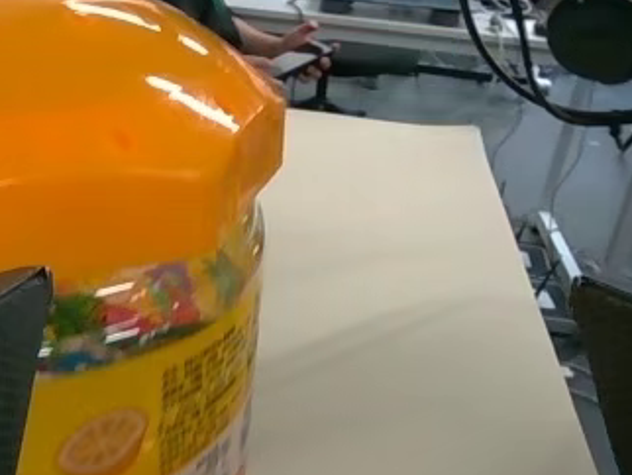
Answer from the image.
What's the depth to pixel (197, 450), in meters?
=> 0.171m
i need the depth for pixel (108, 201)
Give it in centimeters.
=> 13.0cm
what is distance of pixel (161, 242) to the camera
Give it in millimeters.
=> 141mm
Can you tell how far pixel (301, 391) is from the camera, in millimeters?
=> 383mm
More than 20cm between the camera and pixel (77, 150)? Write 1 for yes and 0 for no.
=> 0
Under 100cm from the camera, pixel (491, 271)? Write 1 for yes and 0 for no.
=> 1
